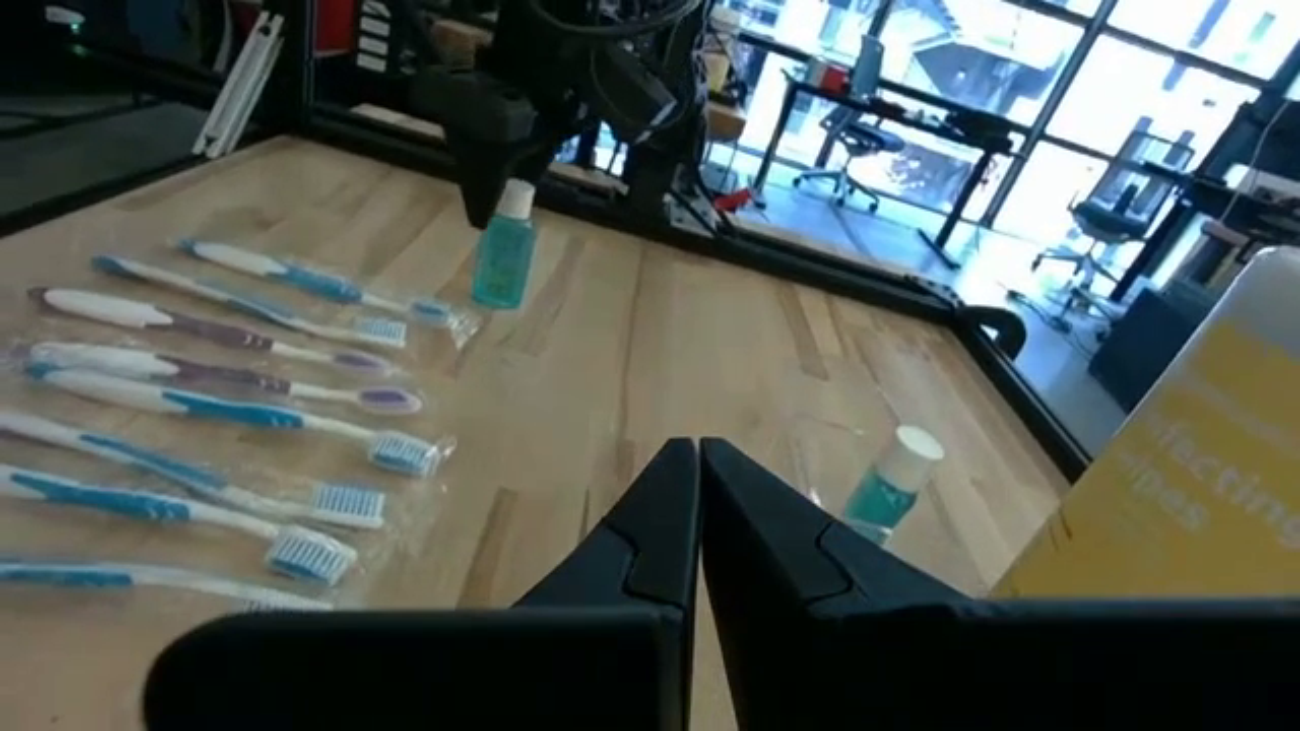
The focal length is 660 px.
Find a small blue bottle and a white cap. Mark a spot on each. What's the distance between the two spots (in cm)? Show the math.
Small blue bottle: pixel (508, 240), depth ≈ 45.3 cm
White cap: pixel (908, 459), depth ≈ 27.7 cm
Gap across the image ≈ 23.9 cm
Depth gap = 45.3 - 27.7 = 17.6 cm
Total distance = √(gap across the image² + depth gap²) = √(23.9² + 17.6²) = 29.7 cm
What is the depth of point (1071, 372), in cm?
313.9
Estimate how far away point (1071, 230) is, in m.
4.315
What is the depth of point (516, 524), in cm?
31.2
